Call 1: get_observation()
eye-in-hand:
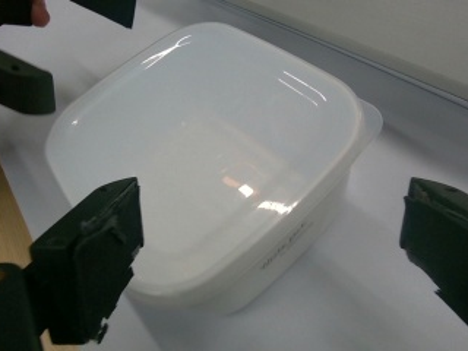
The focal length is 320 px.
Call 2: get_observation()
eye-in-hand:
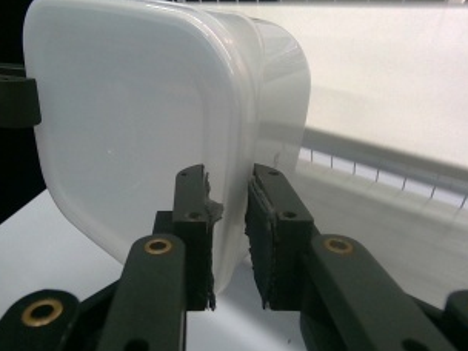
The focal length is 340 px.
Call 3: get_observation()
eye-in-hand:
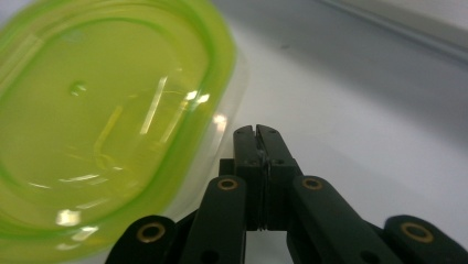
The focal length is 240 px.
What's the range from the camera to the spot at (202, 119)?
about 0.121 m
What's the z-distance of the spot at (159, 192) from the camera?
about 0.106 m
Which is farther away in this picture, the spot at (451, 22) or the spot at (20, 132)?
the spot at (20, 132)
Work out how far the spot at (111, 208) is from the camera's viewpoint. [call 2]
about 0.160 m
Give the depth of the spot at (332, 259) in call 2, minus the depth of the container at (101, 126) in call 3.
-0.075 m
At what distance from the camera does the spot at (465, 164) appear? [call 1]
about 0.160 m
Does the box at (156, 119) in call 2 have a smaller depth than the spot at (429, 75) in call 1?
yes
